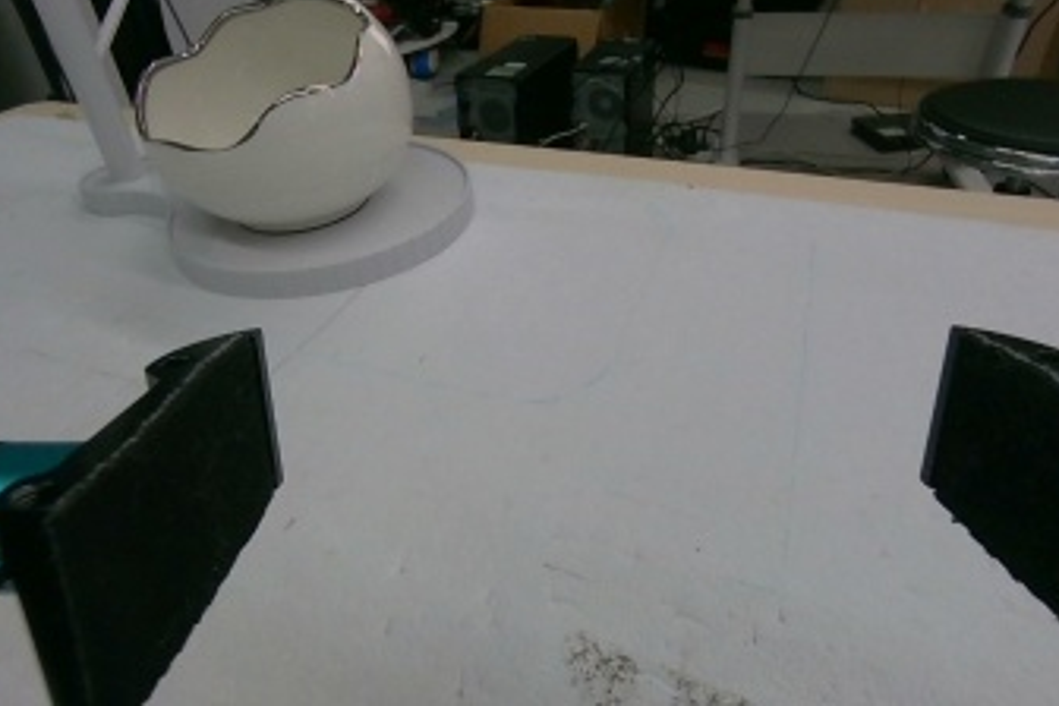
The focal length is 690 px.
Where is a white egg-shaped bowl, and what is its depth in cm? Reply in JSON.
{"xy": [272, 111], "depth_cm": 29.2}
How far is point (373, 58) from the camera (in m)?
0.316
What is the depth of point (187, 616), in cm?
7.0
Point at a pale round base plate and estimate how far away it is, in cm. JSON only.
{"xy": [244, 263], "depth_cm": 33.2}
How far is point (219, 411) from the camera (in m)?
0.078
